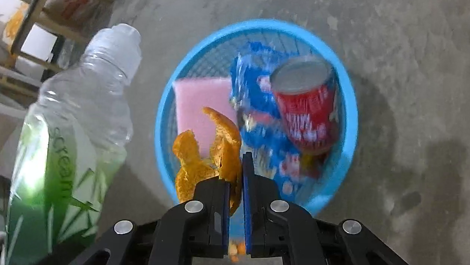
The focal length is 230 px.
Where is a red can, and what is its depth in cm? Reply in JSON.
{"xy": [303, 84], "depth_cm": 19.7}
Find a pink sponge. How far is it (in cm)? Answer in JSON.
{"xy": [199, 93], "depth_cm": 29.2}
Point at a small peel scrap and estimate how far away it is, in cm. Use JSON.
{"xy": [224, 164], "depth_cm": 9.9}
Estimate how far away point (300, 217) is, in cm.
6.4
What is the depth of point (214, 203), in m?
0.075
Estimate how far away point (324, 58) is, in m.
0.212
